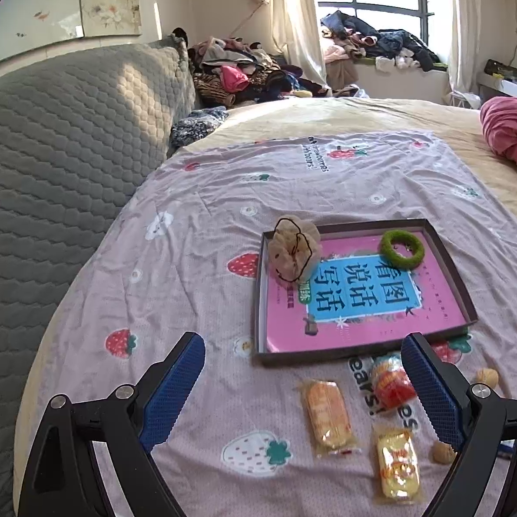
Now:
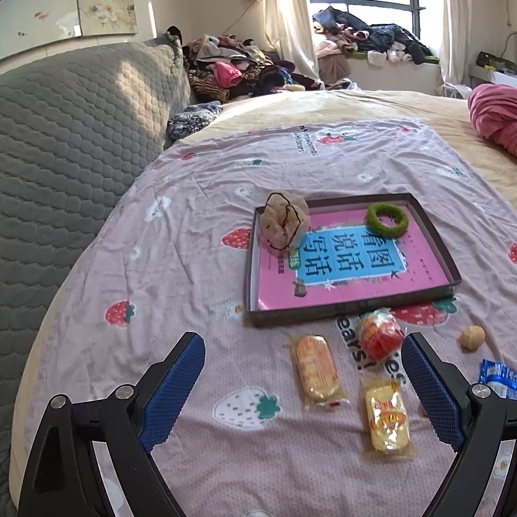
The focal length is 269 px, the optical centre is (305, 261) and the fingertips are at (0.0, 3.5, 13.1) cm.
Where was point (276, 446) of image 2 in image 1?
[286, 490]
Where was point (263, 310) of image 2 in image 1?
[273, 351]
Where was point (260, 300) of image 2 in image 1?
[269, 338]
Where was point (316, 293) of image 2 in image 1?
[327, 332]
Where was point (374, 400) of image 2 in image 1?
[386, 450]
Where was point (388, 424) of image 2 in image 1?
[399, 472]
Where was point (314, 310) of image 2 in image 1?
[326, 353]
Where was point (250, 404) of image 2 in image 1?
[260, 448]
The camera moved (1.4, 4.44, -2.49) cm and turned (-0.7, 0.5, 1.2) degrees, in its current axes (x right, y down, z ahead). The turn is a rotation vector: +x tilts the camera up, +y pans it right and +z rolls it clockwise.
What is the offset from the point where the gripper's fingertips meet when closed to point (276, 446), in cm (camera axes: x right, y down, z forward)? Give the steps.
In image 1: (286, 490)
Lens distortion: too large to triangulate
Depth by eye ≈ 23.3 cm
Right of the camera ≈ -3.1 cm
Down from the camera ≈ 19.5 cm
From the fingertips = (right, down, depth) − fingertips = (-3.1, 19.5, 23.3) − (0.0, 3.5, 13.1) = (-3.1, 16.0, 10.2) cm
Is that point where the fingertips would close? no
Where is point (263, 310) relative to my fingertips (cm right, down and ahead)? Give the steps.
In image 1: (273, 351)
Lens distortion: too large to triangulate
Depth by eye ≈ 33.4 cm
Right of the camera = (x − centre x) × depth ÷ focal length = (263 − 305) × 33.4 ÷ 269 = -5.2 cm
Down from the camera = (y − centre y) × depth ÷ focal length = (310 − 261) × 33.4 ÷ 269 = 6.1 cm
From the fingertips = (right, down, depth) − fingertips = (-5.2, 6.1, 33.4) − (0.0, 3.5, 13.1) = (-5.2, 2.6, 20.3) cm
Is that point where the fingertips would close? no
